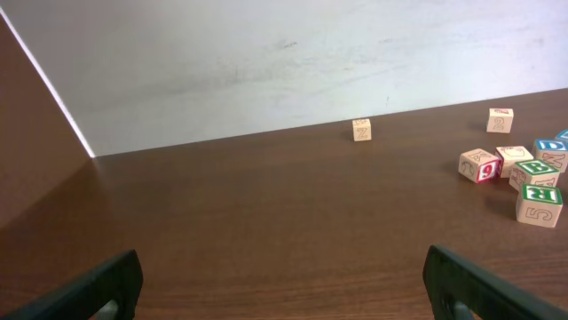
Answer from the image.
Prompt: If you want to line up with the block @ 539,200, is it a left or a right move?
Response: right

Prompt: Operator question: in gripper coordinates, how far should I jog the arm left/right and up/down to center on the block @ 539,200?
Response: 251 mm to the right and 87 mm down

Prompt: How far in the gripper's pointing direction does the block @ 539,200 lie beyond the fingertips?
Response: 165 mm

